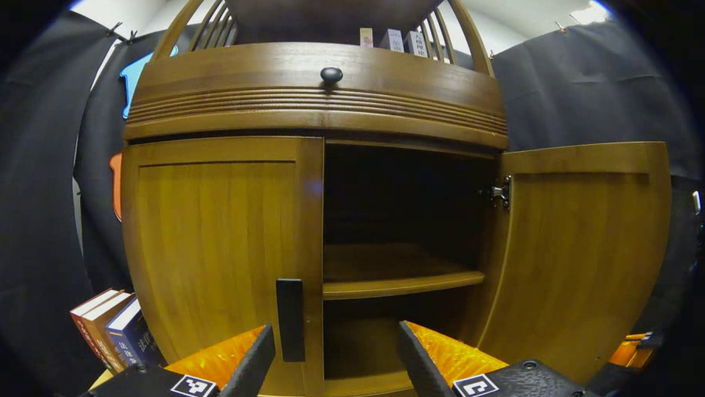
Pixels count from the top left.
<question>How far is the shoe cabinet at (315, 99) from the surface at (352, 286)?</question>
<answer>The distance is about 275 millimetres.</answer>
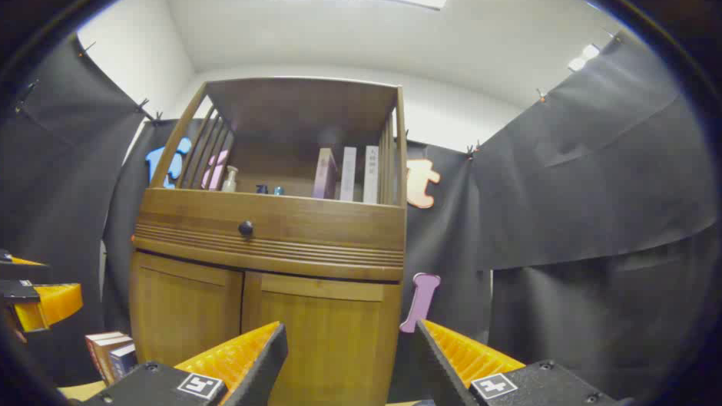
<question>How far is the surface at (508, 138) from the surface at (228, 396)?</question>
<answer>The distance is about 1335 millimetres.</answer>
